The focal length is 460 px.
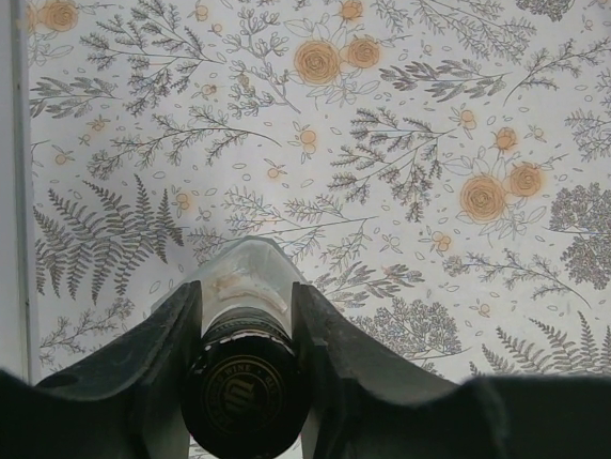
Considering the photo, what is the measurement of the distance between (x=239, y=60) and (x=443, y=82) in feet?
0.58

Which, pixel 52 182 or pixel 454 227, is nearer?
pixel 52 182

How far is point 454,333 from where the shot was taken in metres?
0.40

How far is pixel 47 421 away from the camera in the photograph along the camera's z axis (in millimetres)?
40

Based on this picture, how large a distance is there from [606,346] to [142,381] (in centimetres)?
44.8

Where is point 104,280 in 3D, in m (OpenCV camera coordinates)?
(-0.165, 0.042, 0.361)

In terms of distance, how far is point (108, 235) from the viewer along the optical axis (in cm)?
36.4

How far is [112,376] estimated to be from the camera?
0.07 metres

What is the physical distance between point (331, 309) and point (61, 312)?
318 millimetres

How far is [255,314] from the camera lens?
0.12 meters

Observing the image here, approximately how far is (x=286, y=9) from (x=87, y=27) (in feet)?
0.56

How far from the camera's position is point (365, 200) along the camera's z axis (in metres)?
0.39

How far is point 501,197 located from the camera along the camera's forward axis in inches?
16.11

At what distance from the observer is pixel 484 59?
0.42 meters

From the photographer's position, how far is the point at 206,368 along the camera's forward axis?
10.1 cm

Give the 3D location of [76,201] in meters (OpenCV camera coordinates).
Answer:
(-0.190, -0.023, 0.363)

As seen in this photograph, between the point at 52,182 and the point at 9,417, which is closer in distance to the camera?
the point at 9,417

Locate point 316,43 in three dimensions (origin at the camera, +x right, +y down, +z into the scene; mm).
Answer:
(9, -159, 398)

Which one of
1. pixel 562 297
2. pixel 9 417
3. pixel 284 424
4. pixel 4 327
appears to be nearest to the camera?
pixel 9 417

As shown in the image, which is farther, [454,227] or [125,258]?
[454,227]

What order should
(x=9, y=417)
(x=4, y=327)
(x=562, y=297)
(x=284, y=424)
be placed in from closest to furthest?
(x=9, y=417) → (x=284, y=424) → (x=4, y=327) → (x=562, y=297)

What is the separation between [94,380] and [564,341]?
0.43m

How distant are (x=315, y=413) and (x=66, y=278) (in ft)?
1.05
